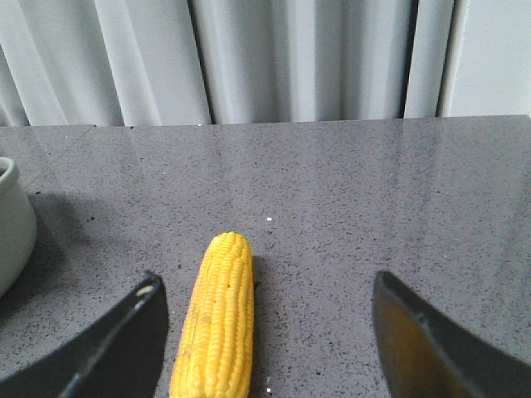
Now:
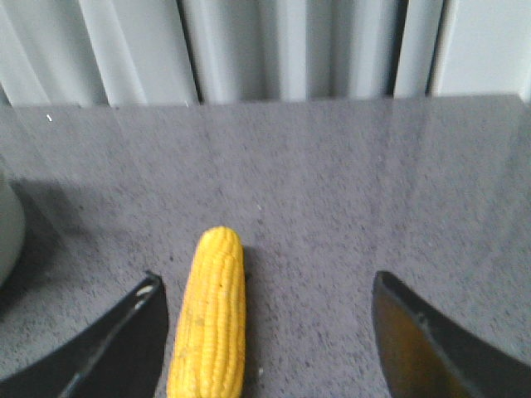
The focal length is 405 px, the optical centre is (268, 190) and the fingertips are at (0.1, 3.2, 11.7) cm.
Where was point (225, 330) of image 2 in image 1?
[232, 328]
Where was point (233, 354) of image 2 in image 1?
[240, 353]
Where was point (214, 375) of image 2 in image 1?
[219, 372]
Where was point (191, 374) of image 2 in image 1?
[195, 370]
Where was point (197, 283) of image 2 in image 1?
[205, 283]
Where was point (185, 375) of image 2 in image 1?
[189, 371]
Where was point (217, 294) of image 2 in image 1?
[225, 294]
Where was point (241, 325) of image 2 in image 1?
[248, 326]
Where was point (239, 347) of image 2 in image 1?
[246, 348]
